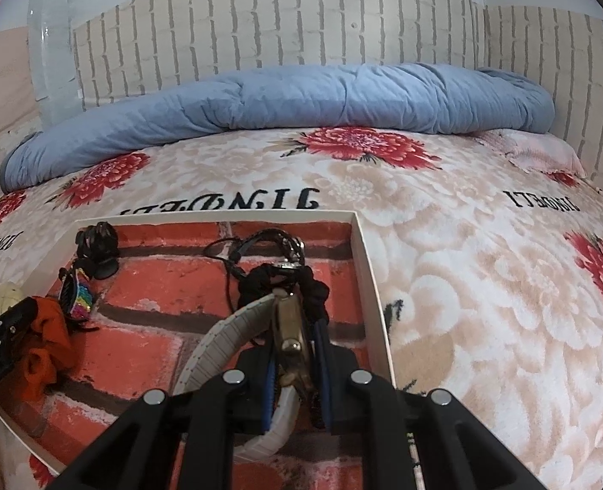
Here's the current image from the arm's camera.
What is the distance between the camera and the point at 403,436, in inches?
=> Roughly 1.9 inches.
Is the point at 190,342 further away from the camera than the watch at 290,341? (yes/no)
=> Yes.
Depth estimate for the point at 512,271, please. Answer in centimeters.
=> That's 19.7 centimeters.
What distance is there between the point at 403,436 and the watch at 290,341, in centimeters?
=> Roughly 5.2 centimeters.
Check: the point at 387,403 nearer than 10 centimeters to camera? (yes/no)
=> Yes.
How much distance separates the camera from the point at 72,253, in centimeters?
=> 22.9 centimeters.
